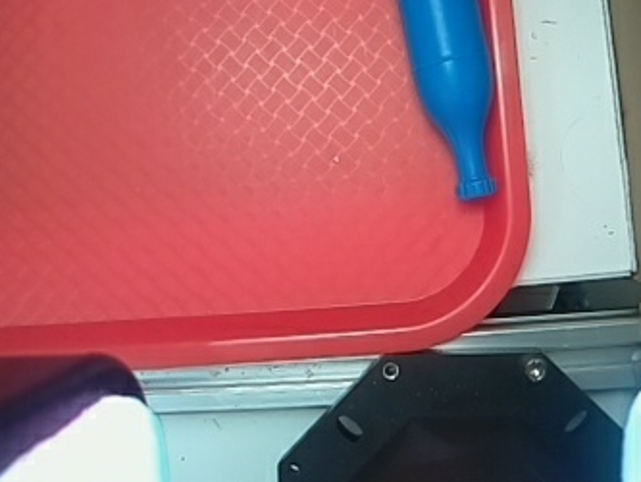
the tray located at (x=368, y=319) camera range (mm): 285
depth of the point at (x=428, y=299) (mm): 288
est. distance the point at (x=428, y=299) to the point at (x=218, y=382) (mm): 101
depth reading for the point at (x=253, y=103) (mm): 288
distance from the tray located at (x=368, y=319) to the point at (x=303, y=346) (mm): 31
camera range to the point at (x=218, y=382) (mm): 297
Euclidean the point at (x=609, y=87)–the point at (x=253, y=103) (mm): 165
